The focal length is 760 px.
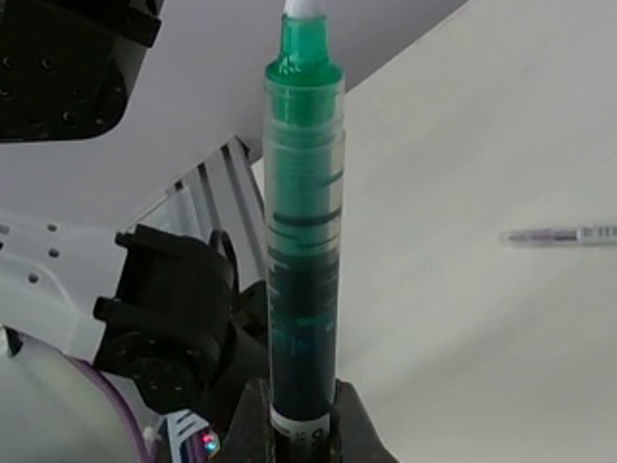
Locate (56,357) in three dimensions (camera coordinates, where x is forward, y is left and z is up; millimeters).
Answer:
(710, 239, -120)

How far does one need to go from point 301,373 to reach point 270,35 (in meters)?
0.628

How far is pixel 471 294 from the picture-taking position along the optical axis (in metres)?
0.470

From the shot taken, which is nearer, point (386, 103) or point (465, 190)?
point (465, 190)

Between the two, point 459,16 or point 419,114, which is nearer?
point 419,114

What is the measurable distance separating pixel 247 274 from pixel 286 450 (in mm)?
508

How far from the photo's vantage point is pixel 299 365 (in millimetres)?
107

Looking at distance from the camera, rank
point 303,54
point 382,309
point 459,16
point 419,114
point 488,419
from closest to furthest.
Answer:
point 303,54 < point 488,419 < point 382,309 < point 419,114 < point 459,16

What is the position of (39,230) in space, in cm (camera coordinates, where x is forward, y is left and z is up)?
(41.1, 14.6, 0.0)

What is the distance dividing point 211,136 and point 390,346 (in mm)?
348

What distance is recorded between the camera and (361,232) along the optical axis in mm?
564

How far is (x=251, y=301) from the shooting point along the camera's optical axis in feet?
1.871

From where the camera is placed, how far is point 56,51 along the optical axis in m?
0.256

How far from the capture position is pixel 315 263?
98 mm

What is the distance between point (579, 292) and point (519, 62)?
0.217 m

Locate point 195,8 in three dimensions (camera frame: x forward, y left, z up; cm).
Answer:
(67.2, 9.8, 19.2)

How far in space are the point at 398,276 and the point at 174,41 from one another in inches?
12.48

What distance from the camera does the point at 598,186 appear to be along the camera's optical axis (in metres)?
0.462

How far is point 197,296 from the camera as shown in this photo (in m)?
0.427

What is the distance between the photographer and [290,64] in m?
0.086

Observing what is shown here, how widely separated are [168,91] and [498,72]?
0.304 metres

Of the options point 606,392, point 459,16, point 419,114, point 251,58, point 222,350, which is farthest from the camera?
point 251,58

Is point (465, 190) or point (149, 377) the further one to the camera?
point (465, 190)
